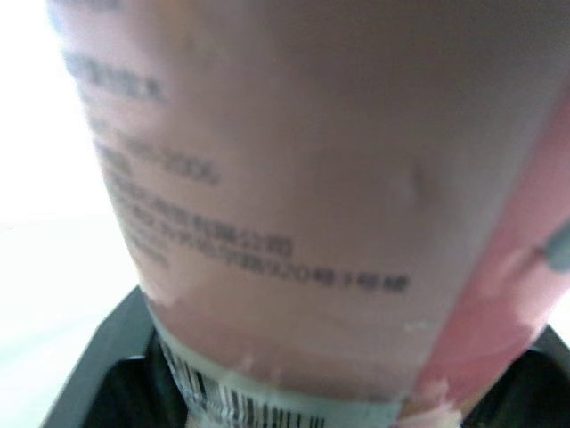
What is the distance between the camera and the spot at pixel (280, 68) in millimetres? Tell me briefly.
38 mm or so.
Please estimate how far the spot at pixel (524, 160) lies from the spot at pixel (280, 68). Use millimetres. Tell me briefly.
31 mm
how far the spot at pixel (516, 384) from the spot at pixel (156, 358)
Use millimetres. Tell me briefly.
65 mm or so.
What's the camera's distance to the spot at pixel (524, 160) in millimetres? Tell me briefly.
42 mm or so.
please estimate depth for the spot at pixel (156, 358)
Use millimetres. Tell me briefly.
Approximately 61 mm.
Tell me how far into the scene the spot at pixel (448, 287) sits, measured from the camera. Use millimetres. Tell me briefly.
Approximately 50 mm.
